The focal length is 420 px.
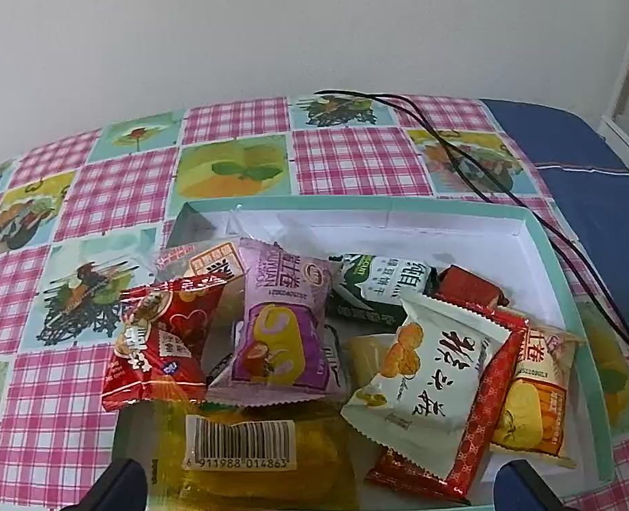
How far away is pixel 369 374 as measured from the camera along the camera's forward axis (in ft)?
0.729

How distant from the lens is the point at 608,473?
17.5 cm

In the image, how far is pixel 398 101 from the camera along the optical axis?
1.623 ft

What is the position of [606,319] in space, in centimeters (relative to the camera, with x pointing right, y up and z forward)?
(23.5, -4.0, 27.8)

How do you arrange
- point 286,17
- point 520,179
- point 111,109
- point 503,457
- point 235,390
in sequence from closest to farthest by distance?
1. point 235,390
2. point 503,457
3. point 520,179
4. point 286,17
5. point 111,109

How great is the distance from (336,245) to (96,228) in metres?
0.226

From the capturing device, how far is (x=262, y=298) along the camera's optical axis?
211mm

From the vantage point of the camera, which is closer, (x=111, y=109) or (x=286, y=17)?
(x=286, y=17)

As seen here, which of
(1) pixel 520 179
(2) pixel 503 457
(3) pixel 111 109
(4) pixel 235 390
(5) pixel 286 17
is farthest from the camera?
(3) pixel 111 109

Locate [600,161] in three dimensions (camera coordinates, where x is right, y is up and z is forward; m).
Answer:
(0.365, 0.142, 0.449)

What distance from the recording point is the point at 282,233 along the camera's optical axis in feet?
1.121

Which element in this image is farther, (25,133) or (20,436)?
(25,133)

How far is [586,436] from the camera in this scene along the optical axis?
204mm

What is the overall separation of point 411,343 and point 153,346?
0.428ft

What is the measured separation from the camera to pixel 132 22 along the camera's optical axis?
0.422m

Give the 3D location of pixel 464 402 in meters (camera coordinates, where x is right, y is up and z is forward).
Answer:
(0.076, -0.072, 0.194)

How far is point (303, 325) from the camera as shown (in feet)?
0.658

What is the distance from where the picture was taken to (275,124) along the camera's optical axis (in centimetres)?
46.0

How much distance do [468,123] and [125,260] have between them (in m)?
0.406

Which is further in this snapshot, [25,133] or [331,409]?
[25,133]

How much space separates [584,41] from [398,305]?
55.2 cm

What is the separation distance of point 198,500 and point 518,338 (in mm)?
191

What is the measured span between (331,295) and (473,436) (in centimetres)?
12.2
